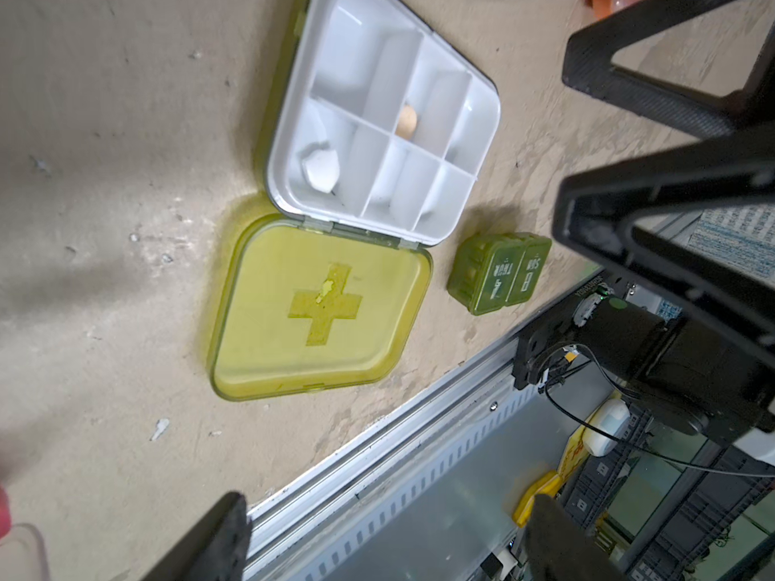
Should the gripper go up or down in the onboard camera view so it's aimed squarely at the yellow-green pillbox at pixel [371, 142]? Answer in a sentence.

As shown by the wrist cam, the gripper reaches the yellow-green pillbox in aim by moving up.

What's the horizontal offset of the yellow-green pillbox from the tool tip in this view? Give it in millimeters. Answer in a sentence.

The sideways correction needed to align the end effector with the yellow-green pillbox is 7 millimeters left.

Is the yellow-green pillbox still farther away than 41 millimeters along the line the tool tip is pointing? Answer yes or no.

yes

